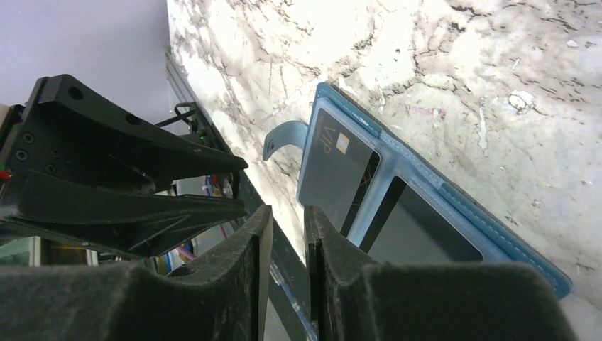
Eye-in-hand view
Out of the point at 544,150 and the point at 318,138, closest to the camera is the point at 544,150.
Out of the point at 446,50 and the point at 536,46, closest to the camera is the point at 536,46.
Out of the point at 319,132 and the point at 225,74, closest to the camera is the point at 319,132.
